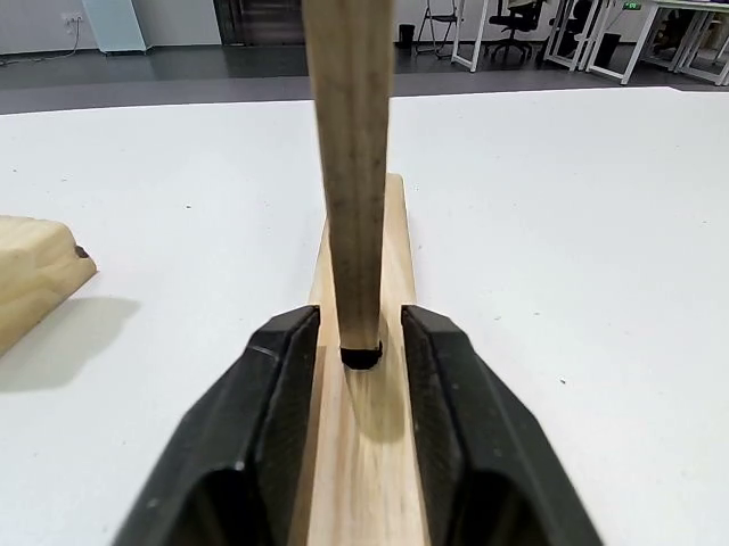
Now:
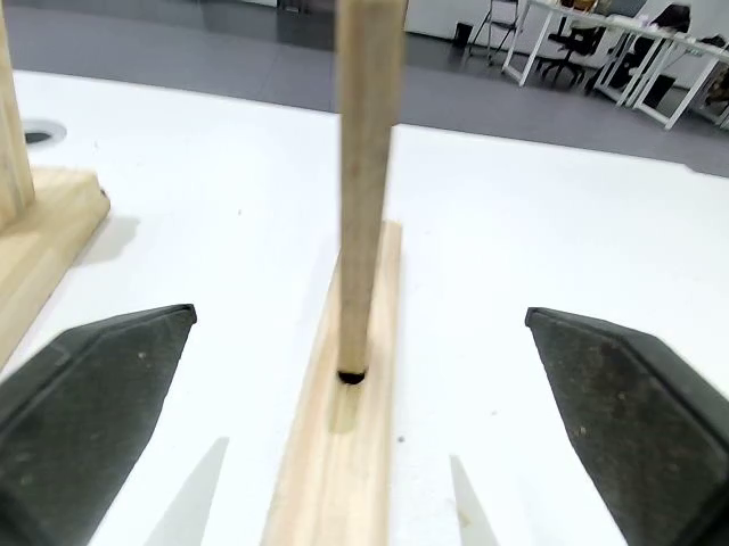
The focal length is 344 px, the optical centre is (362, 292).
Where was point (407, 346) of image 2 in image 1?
[426, 306]
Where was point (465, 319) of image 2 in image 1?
[491, 262]
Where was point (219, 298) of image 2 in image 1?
[167, 295]
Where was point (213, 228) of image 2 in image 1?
[156, 220]
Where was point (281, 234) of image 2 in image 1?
[243, 213]
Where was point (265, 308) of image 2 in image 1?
[231, 295]
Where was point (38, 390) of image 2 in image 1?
on the gripper
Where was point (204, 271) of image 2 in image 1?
[146, 267]
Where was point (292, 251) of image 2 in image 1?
[258, 228]
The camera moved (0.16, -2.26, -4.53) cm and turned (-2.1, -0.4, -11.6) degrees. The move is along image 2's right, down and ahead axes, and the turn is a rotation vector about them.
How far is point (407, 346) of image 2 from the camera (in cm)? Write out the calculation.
Match in image 1: (426, 306)
Lens distortion: small
With the camera's turn undone = (426, 306) rotated by (2.1, 0.4, 11.6) degrees = (426, 306)
Parallax in y = 306 − 346 = -40 px
Pixels from centre = 306 − 292 = 14 px
Depth = (focal length × move down − pixels from centre × move ahead) / parallax = (344 × (-2.26) − 14 × (-4.53)) / (-40) = (-777.44 − (-63.42)) / (-40) = -714.02 / (-40) = 17.9 cm
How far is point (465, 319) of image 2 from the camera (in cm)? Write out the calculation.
Match in image 1: (491, 262)
Lens distortion: small
With the camera's turn undone = (491, 262) rotated by (2.1, 0.4, 11.6) degrees = (499, 276)
Parallax in y = 276 − 319 = -43 px
Pixels from centre = 276 − 292 = -16 px
Depth = (focal length × move down − pixels from centre × move ahead) / parallax = (344 × (-2.26) − (-16) × (-4.53)) / (-43) = (-777.44 − 72.48) / (-43) = -849.92 / (-43) = 19.8 cm
